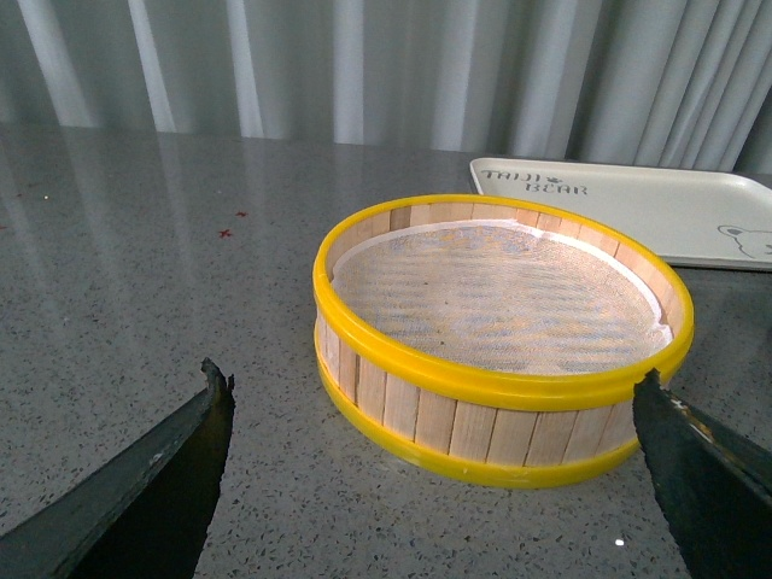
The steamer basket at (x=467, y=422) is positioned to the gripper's right.
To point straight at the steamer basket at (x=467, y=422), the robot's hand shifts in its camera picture down.
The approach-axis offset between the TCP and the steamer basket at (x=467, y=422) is 3 in.
